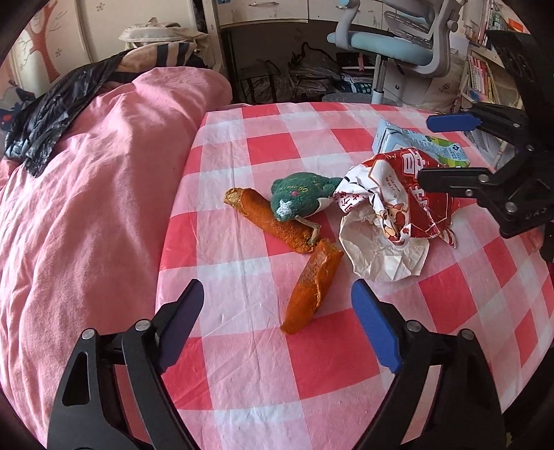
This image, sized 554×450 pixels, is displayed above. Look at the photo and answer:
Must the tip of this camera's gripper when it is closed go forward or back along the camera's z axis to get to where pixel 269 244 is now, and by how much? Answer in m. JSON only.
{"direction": "forward", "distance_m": 0.041}

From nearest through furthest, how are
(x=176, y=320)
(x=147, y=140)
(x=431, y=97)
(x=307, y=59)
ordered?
(x=176, y=320)
(x=147, y=140)
(x=431, y=97)
(x=307, y=59)

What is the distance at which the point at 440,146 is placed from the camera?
0.641 feet

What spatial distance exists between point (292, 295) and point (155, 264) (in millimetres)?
117

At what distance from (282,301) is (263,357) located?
4.2cm

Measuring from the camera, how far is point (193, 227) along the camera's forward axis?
18.1 cm

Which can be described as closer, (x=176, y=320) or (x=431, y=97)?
(x=176, y=320)

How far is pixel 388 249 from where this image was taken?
0.482ft

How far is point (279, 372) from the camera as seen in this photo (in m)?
0.114

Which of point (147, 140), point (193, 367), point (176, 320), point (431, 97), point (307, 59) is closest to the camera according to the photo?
point (176, 320)

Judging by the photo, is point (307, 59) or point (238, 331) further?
point (307, 59)

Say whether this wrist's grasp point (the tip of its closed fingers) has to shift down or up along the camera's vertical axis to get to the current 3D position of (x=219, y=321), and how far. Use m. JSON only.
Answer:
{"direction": "down", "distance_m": 0.033}

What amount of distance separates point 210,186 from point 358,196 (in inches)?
5.66

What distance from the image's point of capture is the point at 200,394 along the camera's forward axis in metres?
0.103

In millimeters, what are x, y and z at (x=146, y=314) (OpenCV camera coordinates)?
(-101, 69, 134)

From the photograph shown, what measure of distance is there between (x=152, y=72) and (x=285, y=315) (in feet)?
1.752

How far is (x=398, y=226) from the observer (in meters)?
0.133

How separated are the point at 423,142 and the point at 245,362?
0.288m

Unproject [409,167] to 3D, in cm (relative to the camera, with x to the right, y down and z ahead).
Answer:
(11.3, -4.9, 15.1)

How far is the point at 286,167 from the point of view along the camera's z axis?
8.80 inches

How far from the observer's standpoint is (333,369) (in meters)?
0.113

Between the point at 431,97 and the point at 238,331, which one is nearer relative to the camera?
the point at 238,331

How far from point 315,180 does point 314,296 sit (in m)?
0.090

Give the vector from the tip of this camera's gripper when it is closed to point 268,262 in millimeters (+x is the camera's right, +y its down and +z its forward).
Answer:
(-6, -6, 32)

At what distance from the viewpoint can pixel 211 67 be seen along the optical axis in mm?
689

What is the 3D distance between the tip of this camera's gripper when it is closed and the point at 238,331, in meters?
0.045

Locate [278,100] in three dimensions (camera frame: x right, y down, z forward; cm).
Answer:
(1.8, -79.3, 119.2)
